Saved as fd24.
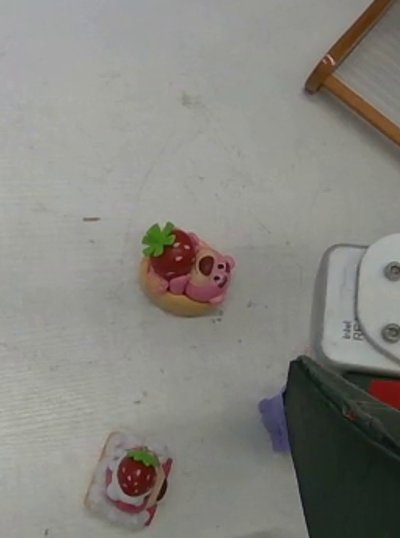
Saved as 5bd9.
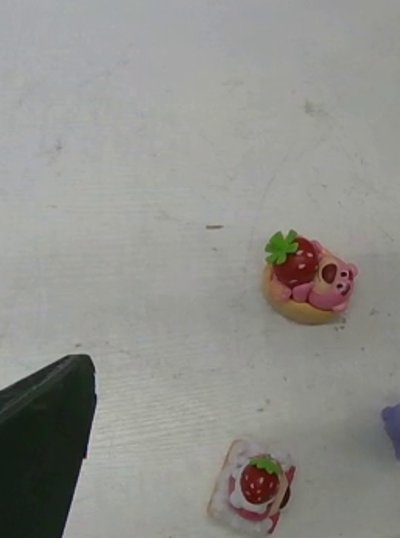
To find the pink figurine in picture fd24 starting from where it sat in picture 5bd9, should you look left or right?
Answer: Left
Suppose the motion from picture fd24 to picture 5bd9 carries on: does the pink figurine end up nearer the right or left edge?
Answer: Right
